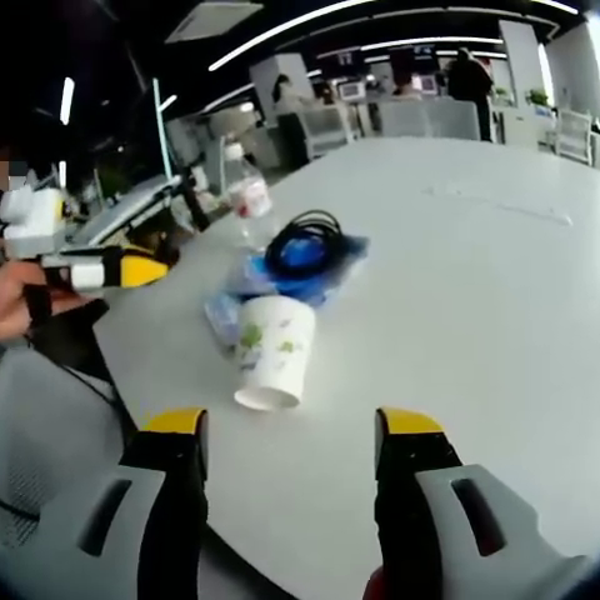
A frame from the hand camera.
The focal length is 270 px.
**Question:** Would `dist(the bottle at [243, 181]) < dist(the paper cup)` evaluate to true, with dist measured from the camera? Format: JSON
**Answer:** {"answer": "no"}

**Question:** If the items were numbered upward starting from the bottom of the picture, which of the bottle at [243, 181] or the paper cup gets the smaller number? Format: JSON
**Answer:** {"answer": "the paper cup"}

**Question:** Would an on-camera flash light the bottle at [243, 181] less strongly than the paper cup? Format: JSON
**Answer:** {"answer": "yes"}

